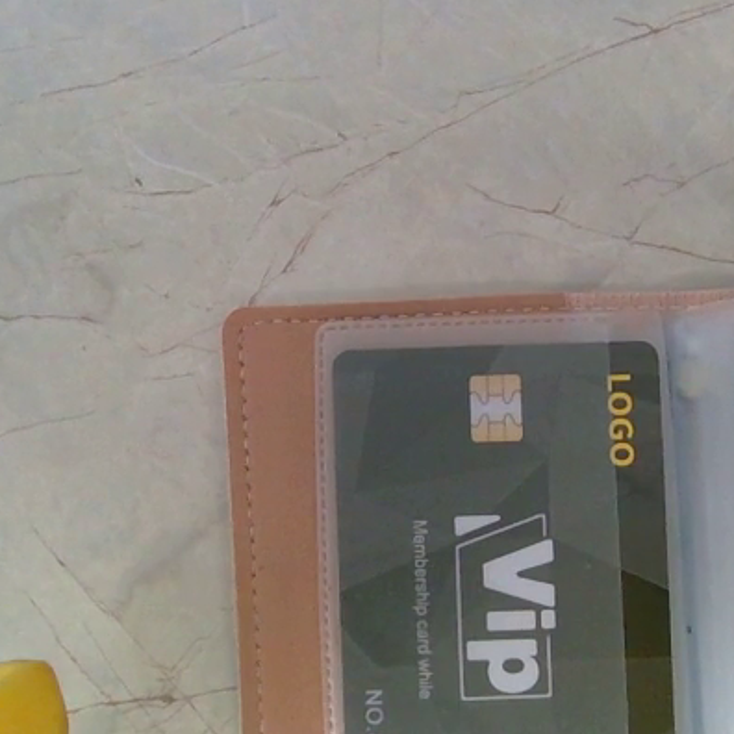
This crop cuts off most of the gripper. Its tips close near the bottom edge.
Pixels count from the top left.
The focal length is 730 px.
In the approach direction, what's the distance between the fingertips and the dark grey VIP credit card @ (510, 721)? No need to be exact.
2 centimeters

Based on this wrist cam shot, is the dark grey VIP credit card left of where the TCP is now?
Nope

